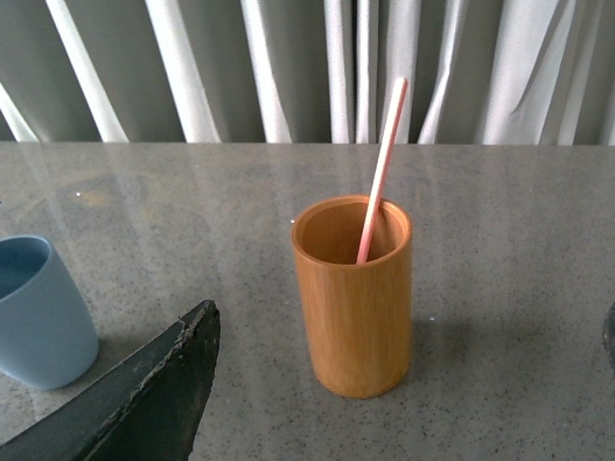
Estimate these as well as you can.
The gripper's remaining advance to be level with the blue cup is 0.161 m.
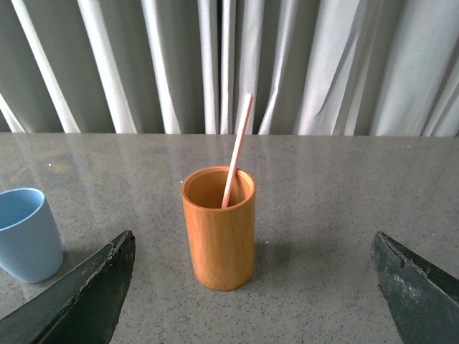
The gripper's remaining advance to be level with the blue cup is 0.161 m.
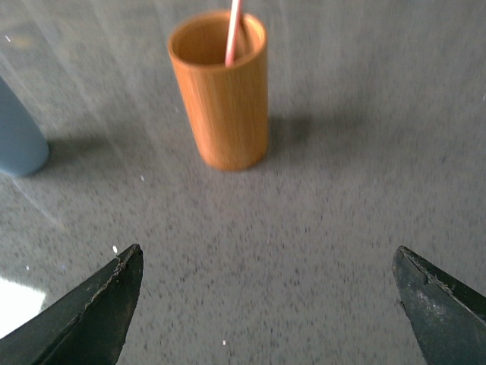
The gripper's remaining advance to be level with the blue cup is 0.214 m.
